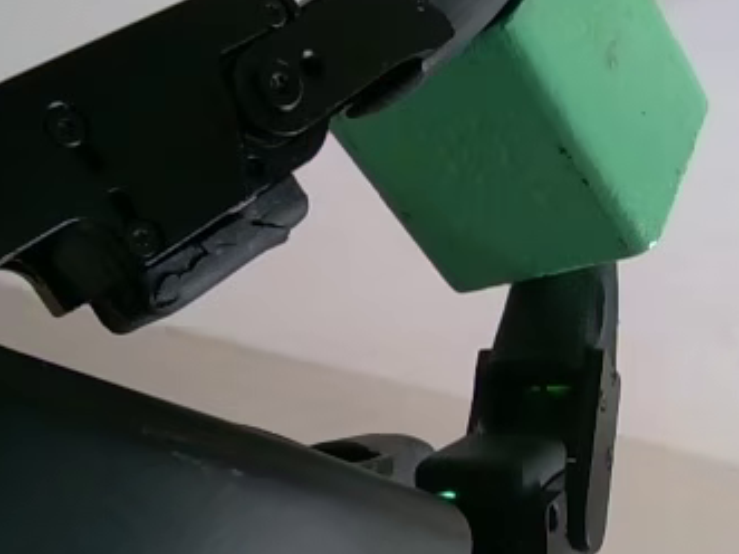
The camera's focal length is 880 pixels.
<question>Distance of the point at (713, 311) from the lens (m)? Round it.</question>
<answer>Around 0.56 metres.</answer>
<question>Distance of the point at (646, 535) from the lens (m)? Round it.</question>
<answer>Around 0.77 metres.</answer>
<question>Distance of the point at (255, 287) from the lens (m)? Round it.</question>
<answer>Around 0.62 metres.</answer>
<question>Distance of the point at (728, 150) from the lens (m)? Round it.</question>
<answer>Around 0.43 metres.</answer>
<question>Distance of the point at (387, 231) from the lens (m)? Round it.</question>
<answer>Around 0.54 metres.</answer>
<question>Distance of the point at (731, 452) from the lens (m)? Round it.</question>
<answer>Around 0.75 metres.</answer>
